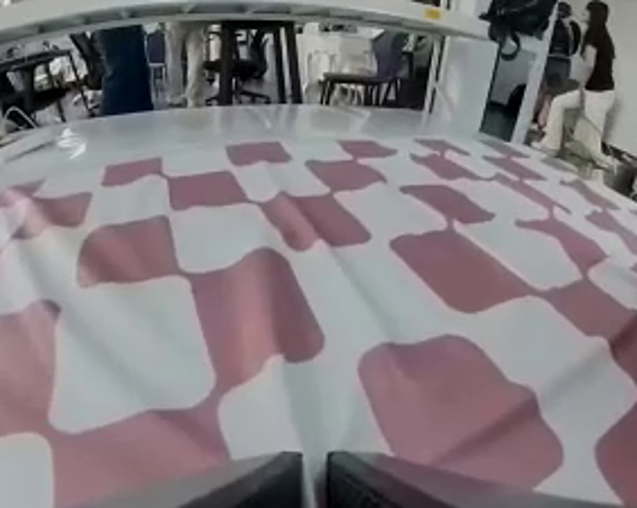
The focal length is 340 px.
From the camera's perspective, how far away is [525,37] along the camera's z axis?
37.59 inches

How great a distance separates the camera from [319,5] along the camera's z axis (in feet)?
2.620

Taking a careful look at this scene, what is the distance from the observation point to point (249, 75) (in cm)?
286.3

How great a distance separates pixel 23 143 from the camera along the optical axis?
85.7 cm

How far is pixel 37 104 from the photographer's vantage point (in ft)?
5.195

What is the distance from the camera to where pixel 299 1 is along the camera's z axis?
2.512ft

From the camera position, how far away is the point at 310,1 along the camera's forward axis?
774 mm
